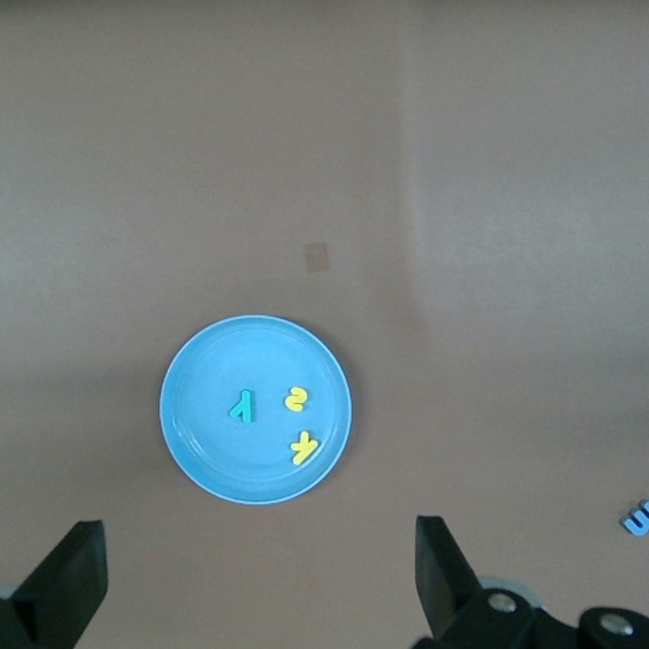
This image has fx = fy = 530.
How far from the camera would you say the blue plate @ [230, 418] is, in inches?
22.0
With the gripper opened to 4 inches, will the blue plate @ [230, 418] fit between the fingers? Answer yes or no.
no
